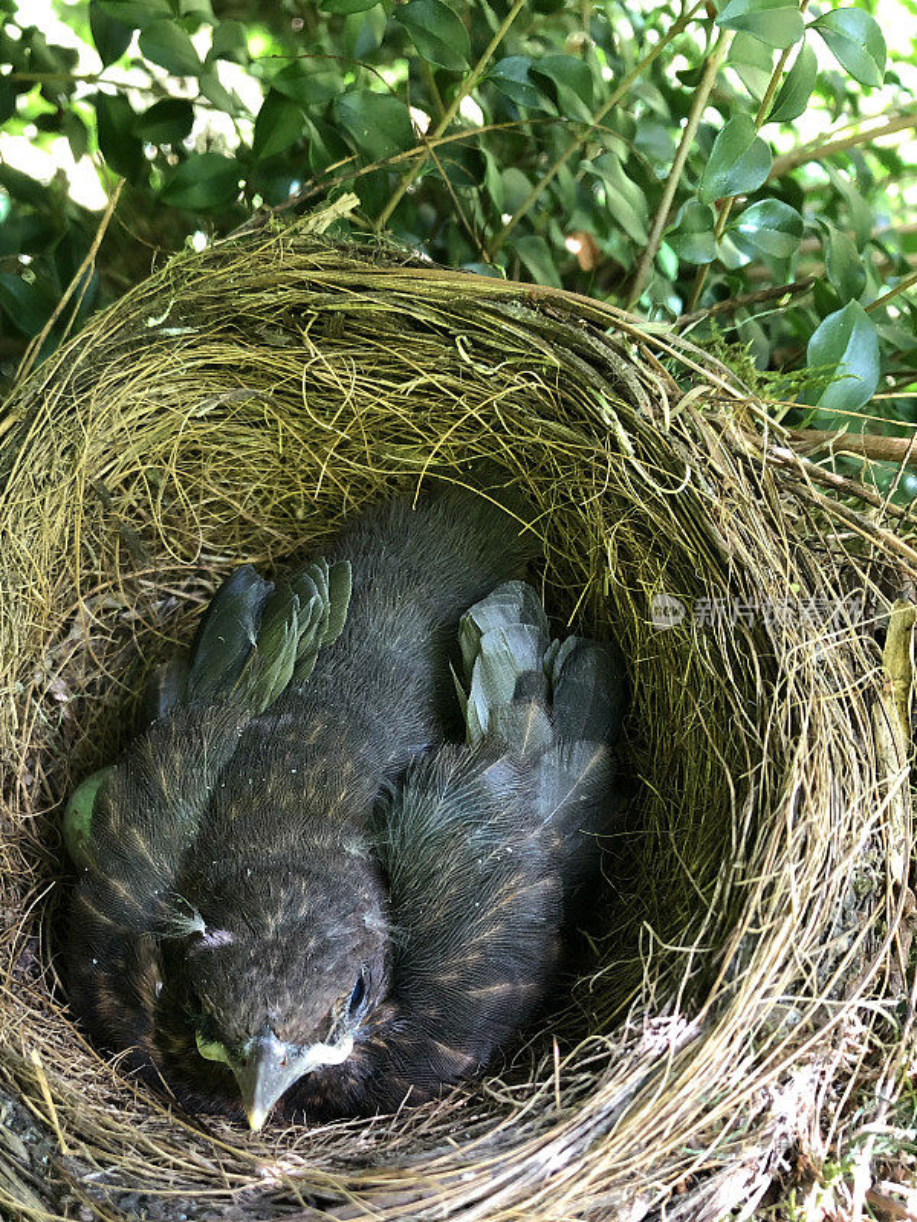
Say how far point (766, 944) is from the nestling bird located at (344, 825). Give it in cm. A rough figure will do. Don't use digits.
Six centimetres.
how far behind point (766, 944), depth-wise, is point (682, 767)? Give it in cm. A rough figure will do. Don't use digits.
Three centimetres.
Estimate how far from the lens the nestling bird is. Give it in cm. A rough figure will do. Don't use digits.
Twenty-four centimetres.
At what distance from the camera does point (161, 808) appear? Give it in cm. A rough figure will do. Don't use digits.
Twenty-four centimetres.
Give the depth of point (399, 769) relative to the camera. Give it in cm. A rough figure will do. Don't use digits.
Twenty-six centimetres.
